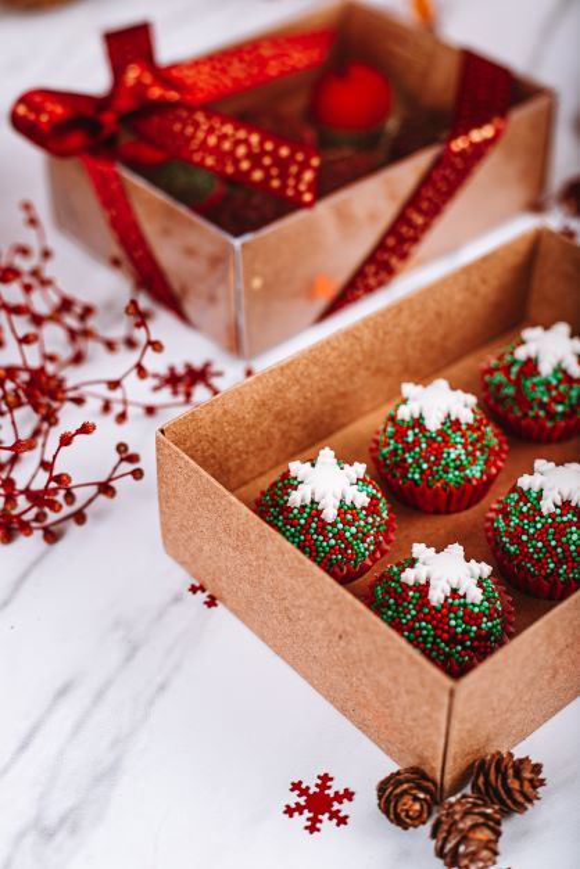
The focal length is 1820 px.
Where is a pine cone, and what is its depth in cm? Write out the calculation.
Position in the image: (508, 780)
Opposite edges: (473, 771), (537, 790)
Size in the image = sqrt((537 - 473)^2 + (790 - 771)^2) = 67 px
Physical size: about 1.8 cm
Depth = focal length * physical size / size in the image = 1820 * 1.8 / 67 = 48.9 cm
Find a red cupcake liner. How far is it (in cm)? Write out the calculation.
Position in the image: (479, 659)
Opposite edges: (360, 599), (512, 634)
Size in the image = sqrt((512 - 360)^2 + (634 - 599)^2) = 156 px
Physical size: about 4.4 cm
Depth = focal length * physical size / size in the image = 1820 * 4.4 / 156 = 51.3 cm
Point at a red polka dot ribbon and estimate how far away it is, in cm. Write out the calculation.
Position in the image: (175, 126)
Opposite edges: (20, 132), (325, 57)
Size in the image = sqrt((325 - 20)^2 + (132 - 57)^2) = 314 px
Physical size: about 11.2 cm
Depth = focal length * physical size / size in the image = 1820 * 11.2 / 314 = 64.9 cm
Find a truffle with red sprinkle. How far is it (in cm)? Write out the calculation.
Position in the image: (444, 606)
Opposite edges: (385, 571), (505, 642)
Size in the image = sqrt((505 - 385)^2 + (642 - 571)^2) = 139 px
Physical size: about 3.8 cm
Depth = focal length * physical size / size in the image = 1820 * 3.8 / 139 = 49.8 cm
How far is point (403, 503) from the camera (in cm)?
56.8
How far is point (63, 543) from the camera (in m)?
0.565
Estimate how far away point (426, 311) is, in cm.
59.3
